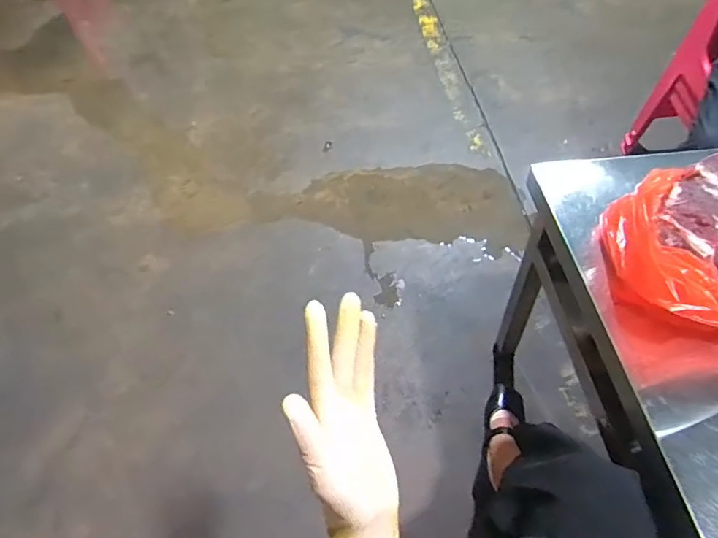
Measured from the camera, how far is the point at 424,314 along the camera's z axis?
4.057 feet

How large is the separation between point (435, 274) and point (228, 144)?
0.852 meters

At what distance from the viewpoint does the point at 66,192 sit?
1.547m

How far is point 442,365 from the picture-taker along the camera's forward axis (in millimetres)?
1147

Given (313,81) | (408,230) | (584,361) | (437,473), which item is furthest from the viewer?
(313,81)

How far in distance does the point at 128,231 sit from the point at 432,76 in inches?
45.70

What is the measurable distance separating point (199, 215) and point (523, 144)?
1113 millimetres

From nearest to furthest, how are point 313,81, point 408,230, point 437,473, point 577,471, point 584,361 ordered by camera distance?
point 577,471 < point 584,361 < point 437,473 < point 408,230 < point 313,81

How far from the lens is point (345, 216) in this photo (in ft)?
4.943

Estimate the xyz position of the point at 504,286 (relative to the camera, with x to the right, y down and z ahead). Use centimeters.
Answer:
(37.0, 4.5, 124.9)

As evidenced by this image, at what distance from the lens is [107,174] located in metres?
1.604

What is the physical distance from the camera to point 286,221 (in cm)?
144.2

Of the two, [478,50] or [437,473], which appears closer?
[437,473]

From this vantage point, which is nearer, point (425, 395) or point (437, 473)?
point (437, 473)

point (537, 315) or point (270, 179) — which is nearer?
point (537, 315)

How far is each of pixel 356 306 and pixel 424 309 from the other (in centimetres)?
87.4

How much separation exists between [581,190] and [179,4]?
2156 millimetres

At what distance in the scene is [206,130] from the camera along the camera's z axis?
1716 millimetres

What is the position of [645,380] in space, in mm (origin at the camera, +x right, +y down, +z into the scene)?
(324, 127, 539)

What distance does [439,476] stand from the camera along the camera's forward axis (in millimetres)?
984

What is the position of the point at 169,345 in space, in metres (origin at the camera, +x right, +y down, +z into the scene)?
(-0.435, 0.179, 1.237)

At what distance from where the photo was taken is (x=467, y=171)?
148.4cm

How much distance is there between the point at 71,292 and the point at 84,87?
947 mm
